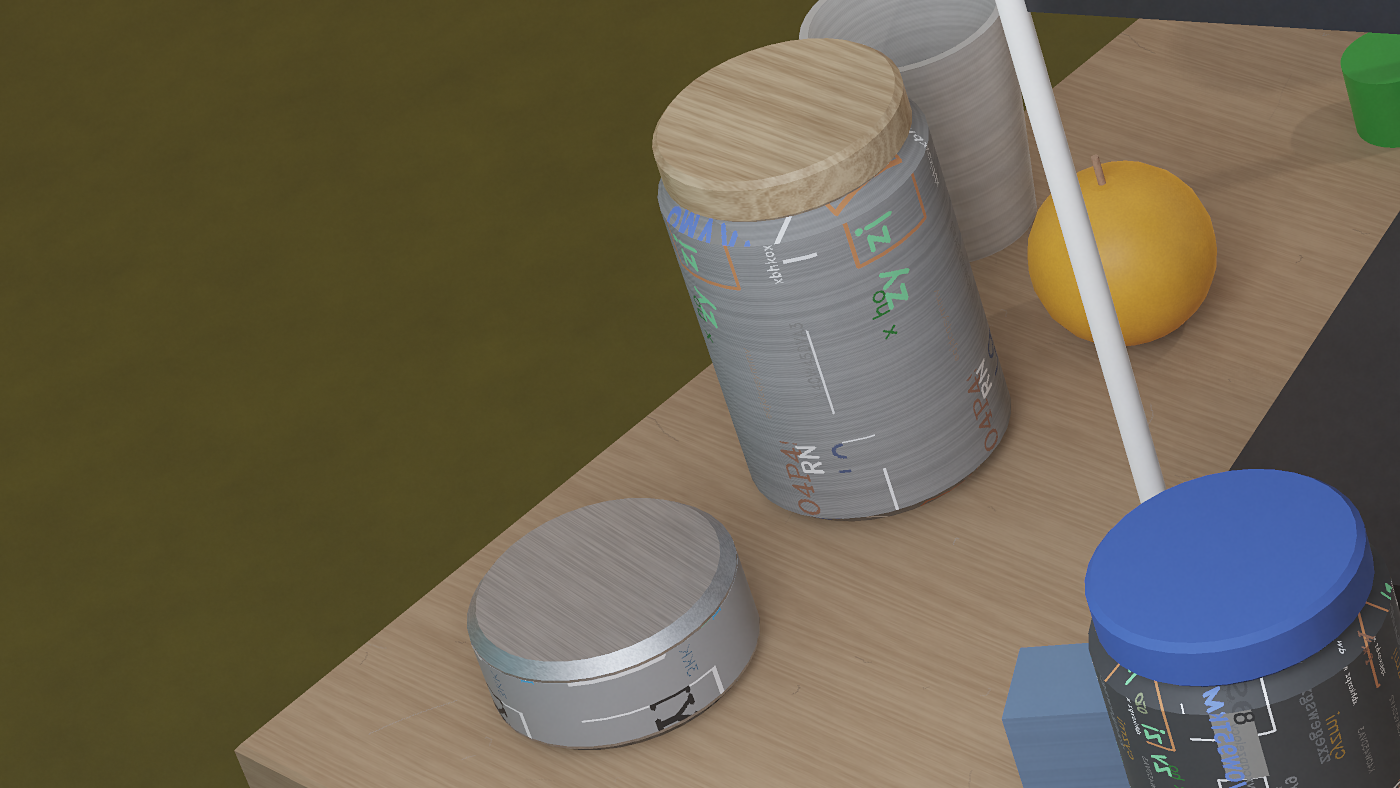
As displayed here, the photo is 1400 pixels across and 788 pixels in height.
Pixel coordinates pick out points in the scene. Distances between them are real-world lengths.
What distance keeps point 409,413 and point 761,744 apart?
150.2 centimetres

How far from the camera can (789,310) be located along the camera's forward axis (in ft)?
5.286

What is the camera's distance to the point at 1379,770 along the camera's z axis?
1.408m

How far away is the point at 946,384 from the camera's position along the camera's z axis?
164.0 centimetres

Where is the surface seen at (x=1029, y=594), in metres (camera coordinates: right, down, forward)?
(0.099, 0.060, 1.611)

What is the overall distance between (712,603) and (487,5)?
1862 millimetres

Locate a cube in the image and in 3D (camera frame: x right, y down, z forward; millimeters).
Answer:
(1061, 721), at (102, 92, 1513)

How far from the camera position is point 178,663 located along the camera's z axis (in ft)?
9.652

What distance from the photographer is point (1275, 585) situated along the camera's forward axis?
1.389 meters

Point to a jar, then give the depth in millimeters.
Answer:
(1247, 638), 1376 millimeters

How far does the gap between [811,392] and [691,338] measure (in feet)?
4.693

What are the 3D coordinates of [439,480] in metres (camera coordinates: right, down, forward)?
(-0.146, 0.049, 3.014)

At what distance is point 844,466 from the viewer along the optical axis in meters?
1.644

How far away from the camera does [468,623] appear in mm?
1623

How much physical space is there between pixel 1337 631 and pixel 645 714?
0.916 ft

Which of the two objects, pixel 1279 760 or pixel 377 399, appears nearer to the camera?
pixel 1279 760

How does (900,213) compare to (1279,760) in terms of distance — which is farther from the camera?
(900,213)

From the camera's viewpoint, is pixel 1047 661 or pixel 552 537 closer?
pixel 1047 661

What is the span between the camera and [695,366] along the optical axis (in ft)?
9.957
